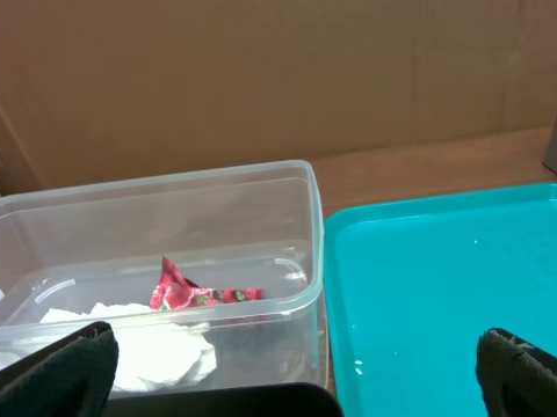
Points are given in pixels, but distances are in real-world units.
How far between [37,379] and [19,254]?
1.254 feet

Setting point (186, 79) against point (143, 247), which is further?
point (186, 79)

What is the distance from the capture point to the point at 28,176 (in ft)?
2.191

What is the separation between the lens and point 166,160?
2.099 ft

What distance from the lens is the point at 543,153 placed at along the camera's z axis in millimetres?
507

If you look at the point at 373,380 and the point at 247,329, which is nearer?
the point at 247,329

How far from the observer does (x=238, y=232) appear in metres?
0.397

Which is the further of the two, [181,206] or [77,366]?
[181,206]

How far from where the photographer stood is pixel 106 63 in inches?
22.26

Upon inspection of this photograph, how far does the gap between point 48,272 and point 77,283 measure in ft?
0.109

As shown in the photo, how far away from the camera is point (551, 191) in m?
0.399

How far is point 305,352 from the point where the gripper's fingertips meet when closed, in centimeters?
13.5

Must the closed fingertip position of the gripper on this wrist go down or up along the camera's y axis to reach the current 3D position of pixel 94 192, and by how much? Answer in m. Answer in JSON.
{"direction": "up", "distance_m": 0.049}

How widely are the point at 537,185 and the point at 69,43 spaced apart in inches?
25.45

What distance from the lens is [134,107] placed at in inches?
23.48

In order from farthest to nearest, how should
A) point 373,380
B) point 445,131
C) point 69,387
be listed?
1. point 445,131
2. point 373,380
3. point 69,387

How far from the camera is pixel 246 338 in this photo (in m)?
0.210

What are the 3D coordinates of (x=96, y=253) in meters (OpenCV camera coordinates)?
(-0.193, 0.048, 0.412)

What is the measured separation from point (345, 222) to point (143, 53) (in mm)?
386

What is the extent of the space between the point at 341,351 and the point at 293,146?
399mm

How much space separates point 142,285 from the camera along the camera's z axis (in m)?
0.391

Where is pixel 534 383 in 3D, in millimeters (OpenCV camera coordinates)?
(50, 35, 71)

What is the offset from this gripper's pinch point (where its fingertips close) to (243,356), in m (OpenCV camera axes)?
(-0.025, 0.054, 0.129)

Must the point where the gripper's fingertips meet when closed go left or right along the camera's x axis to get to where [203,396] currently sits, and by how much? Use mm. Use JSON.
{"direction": "left", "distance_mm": 46}

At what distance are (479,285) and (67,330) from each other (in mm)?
305

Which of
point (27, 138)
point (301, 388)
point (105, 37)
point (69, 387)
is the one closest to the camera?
point (69, 387)

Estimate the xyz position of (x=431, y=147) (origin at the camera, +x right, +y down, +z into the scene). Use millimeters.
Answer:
(241, -96, 581)
